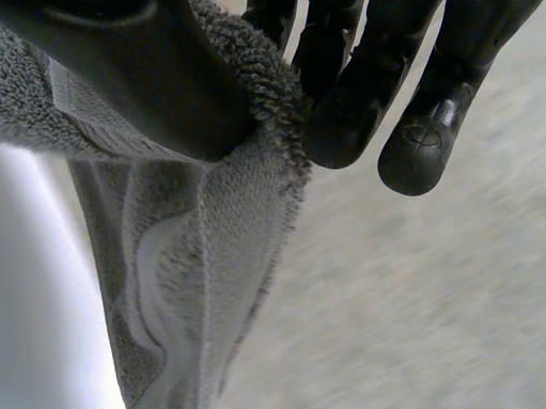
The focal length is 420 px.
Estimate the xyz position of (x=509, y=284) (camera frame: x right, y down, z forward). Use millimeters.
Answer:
(290, 98, 511)

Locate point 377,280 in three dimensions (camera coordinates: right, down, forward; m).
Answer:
(0.136, 0.098, 0.546)

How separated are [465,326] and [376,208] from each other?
18.1 centimetres

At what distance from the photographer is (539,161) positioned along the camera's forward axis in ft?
1.748

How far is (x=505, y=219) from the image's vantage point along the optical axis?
528 millimetres

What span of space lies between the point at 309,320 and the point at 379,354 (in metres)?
0.097

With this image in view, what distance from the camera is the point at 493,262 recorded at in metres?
0.520

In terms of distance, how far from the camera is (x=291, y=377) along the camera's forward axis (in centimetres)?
54.2

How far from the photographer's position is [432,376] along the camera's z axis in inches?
19.96

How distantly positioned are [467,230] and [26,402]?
0.520m

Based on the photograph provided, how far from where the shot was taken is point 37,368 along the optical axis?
42.4 centimetres

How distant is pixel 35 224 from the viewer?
1.830 ft

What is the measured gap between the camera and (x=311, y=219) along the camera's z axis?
1.913 ft

